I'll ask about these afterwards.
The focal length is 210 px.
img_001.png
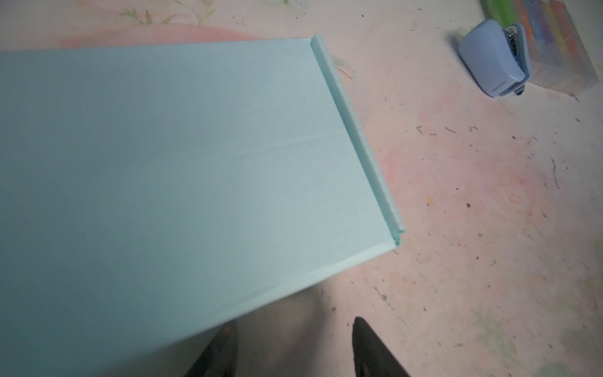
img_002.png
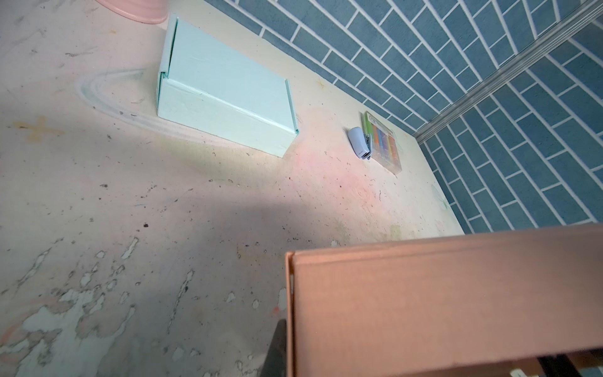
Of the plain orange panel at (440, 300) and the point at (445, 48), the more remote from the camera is the point at (445, 48).
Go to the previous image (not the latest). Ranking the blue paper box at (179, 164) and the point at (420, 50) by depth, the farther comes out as the point at (420, 50).
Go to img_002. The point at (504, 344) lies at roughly 6.0cm from the camera.
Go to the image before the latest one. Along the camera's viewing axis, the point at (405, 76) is 18.0cm out.
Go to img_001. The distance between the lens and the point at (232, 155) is 8.8cm.
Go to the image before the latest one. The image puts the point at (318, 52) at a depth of 11.6cm.
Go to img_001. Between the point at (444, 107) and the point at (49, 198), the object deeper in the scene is the point at (444, 107).
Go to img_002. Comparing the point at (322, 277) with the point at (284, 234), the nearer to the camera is the point at (322, 277).
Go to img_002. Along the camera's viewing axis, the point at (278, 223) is 24.3cm out.
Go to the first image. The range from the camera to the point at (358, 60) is 17.3cm.
